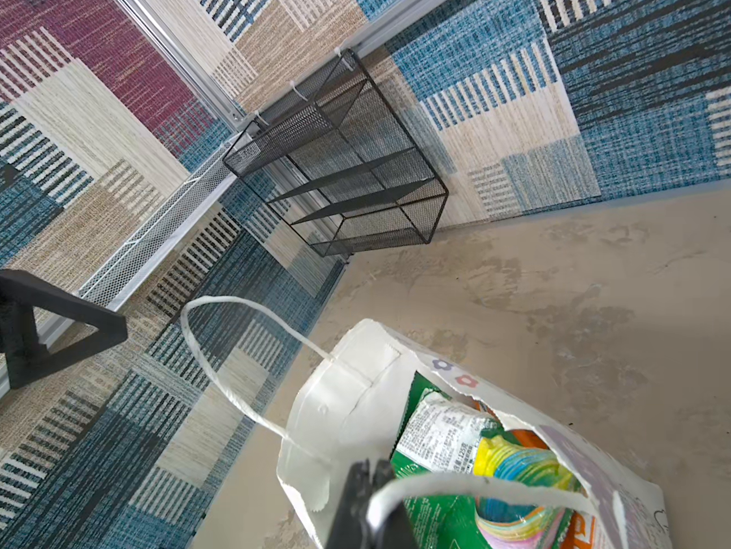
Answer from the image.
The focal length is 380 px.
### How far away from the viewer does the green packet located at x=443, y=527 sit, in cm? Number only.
23.7

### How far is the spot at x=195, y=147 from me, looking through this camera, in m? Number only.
0.833

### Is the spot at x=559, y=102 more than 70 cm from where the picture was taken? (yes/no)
no

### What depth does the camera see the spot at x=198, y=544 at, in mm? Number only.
684

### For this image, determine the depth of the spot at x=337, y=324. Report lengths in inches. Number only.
33.5

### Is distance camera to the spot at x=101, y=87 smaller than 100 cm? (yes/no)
yes

